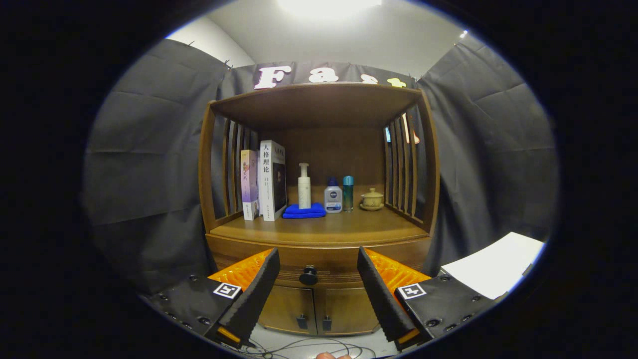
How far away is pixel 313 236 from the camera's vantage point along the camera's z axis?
1.159ft

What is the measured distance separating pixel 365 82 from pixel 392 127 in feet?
3.208

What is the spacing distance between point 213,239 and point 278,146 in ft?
1.271

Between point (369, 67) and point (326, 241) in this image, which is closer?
point (326, 241)

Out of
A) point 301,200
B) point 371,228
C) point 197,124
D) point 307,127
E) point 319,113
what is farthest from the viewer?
point 197,124

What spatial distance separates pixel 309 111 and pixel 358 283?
0.552 meters

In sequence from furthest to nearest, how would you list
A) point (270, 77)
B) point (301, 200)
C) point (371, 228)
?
1. point (270, 77)
2. point (301, 200)
3. point (371, 228)

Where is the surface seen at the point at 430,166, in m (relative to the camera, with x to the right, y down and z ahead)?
(0.241, -0.051, 0.305)

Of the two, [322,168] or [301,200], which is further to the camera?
[322,168]

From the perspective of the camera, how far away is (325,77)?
1.085 m

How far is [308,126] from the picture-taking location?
0.612 meters

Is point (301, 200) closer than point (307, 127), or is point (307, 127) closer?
point (301, 200)

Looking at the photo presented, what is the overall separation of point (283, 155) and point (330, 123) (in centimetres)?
22.8

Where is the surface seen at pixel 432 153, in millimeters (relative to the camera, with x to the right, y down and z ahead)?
(242, -82, 294)

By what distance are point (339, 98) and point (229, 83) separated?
1263 mm

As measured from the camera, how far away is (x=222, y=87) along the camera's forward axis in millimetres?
898

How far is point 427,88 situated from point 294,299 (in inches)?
74.53

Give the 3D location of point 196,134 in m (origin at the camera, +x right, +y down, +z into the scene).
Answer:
(-0.810, -0.377, 0.762)

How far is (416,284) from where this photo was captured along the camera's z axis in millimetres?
66

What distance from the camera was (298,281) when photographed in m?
0.304

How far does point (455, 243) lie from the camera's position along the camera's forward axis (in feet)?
2.300

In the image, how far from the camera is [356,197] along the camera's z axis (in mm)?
648

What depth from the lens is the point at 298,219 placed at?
485 mm
